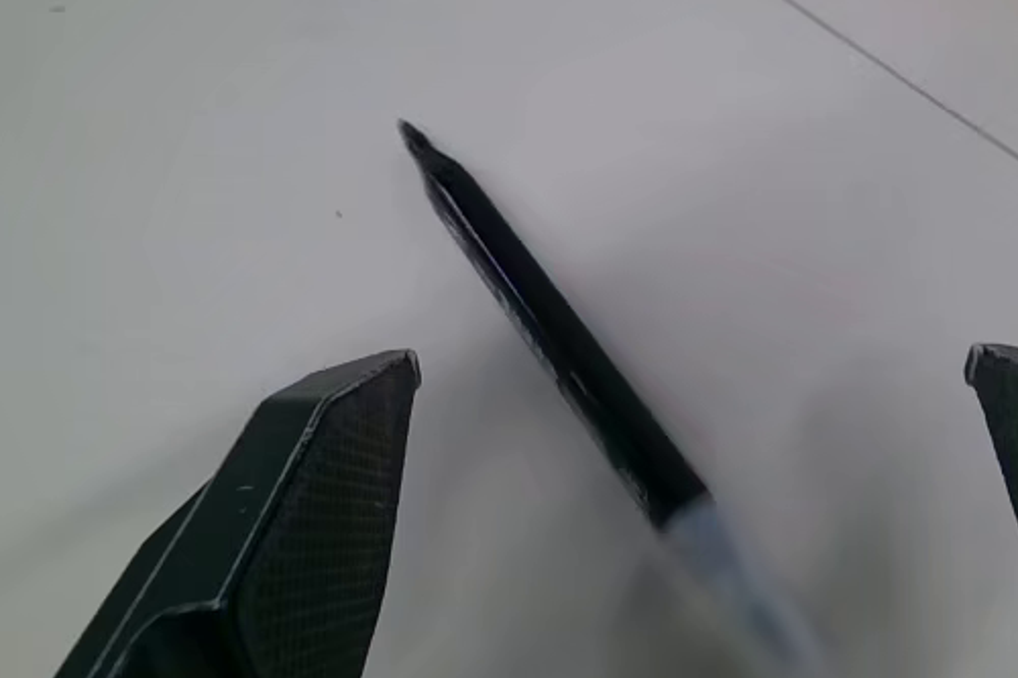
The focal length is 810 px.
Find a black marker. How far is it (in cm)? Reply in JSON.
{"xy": [670, 491], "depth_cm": 13.6}
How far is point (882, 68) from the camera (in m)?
0.254
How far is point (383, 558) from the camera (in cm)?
9.0
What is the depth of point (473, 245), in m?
0.163
